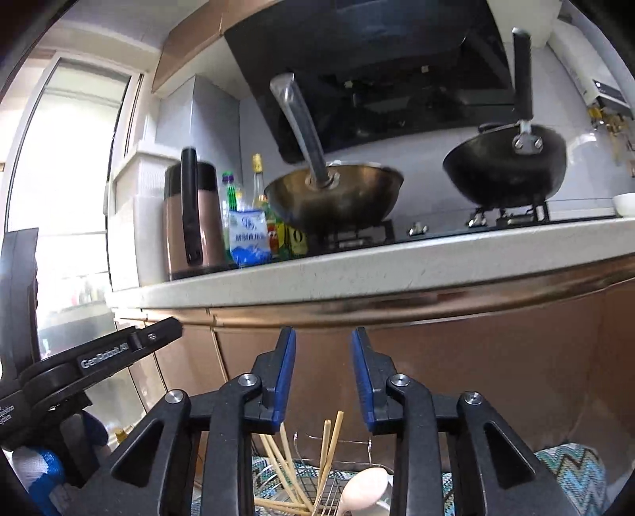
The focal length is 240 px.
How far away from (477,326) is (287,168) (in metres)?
0.885

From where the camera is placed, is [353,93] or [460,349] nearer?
[460,349]

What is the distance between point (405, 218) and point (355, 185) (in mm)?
399

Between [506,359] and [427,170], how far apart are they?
696 millimetres

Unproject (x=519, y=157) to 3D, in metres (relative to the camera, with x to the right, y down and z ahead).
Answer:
(0.338, -0.195, 0.285)

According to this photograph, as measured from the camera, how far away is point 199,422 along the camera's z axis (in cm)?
6.5

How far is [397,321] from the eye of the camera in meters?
0.248

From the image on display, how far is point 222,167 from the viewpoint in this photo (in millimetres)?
863

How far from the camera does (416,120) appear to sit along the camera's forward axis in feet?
2.163

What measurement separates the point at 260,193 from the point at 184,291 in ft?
1.400

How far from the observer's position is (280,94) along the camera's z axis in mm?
223

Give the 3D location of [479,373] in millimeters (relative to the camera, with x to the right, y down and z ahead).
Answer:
(178, 118, 220)

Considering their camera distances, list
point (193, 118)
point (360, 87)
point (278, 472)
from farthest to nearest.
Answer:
point (193, 118) → point (360, 87) → point (278, 472)

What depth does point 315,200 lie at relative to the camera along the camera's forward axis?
0.467 metres

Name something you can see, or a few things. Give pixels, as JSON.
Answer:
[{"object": "wire rack", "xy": [305, 478]}]

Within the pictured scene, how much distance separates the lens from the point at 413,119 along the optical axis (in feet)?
2.171

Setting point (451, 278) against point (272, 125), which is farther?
point (272, 125)

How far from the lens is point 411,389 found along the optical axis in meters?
0.075
